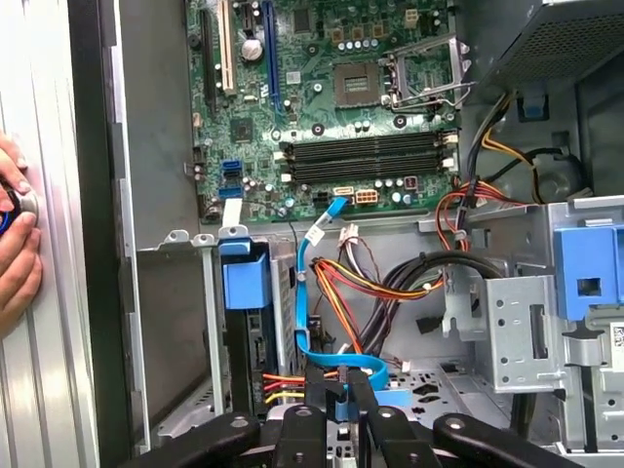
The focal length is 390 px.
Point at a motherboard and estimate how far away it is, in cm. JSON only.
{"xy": [326, 99], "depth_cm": 35.4}
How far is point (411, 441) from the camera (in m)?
0.09
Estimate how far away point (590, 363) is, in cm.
19.2
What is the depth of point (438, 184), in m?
0.34
